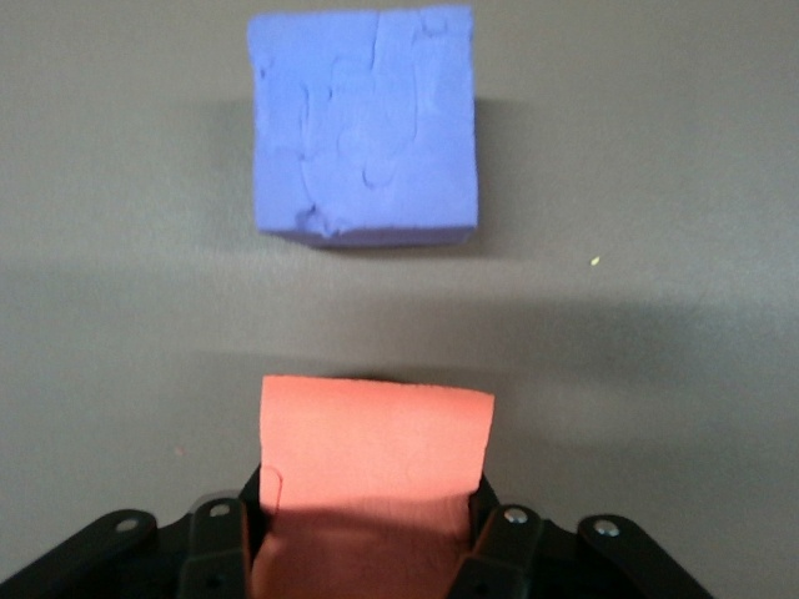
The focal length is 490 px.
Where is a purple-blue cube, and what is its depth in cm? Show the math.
Pixel: (365, 124)
Endpoints: (254, 132), (475, 123)
Size in the image = √((475 − 254)² + (132 − 123)²) = 221 px
Real size ≈ 6.0 cm
Distance = focal length × real size / size in the image = 490 × 6.0 / 221 = 13.3 cm
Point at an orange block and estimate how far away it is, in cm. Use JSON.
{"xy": [376, 437], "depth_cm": 12.7}
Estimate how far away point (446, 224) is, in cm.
13.2
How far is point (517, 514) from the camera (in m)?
0.115
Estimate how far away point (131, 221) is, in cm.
19.6
